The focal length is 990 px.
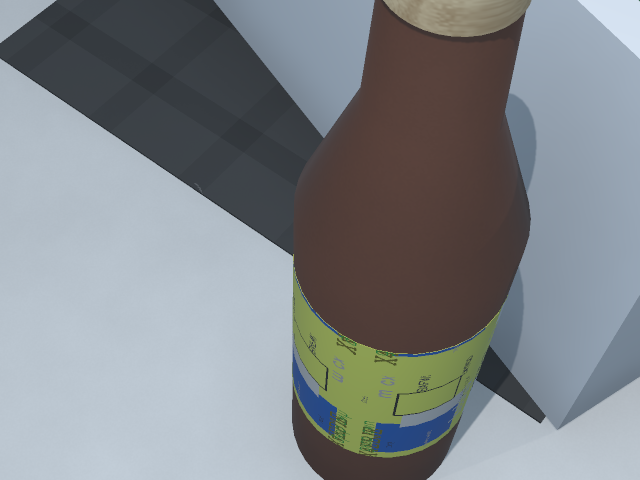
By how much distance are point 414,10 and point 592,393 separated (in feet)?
0.698

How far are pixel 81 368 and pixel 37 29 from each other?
0.586 feet

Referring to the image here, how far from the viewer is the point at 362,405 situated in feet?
0.937

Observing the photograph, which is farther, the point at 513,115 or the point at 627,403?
the point at 627,403

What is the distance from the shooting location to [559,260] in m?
0.309

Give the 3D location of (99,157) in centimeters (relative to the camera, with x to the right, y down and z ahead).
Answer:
(-9.5, -3.6, 42.8)

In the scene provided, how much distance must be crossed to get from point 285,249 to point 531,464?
128 mm

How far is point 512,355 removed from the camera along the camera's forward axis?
0.369 metres

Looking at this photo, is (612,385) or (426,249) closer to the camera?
(426,249)

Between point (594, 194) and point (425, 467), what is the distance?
4.61 inches

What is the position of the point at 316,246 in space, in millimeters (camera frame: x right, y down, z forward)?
(-1, 2, 239)

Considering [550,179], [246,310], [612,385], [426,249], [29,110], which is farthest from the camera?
[29,110]

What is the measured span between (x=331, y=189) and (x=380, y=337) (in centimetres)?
4.3

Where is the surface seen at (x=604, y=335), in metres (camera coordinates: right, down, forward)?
(0.088, 0.029, 0.306)

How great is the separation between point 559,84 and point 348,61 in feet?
0.411

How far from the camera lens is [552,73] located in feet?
0.878

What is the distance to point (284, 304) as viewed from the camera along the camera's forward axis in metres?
0.392

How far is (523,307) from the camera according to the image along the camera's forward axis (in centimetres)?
34.4

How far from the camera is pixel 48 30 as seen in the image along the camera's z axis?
0.466 m

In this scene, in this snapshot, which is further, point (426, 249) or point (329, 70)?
point (329, 70)

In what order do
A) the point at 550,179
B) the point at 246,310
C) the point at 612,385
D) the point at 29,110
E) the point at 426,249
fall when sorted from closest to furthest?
the point at 426,249 → the point at 550,179 → the point at 612,385 → the point at 246,310 → the point at 29,110

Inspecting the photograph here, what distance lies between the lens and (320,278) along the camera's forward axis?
0.243m

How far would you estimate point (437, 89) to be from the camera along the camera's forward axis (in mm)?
191
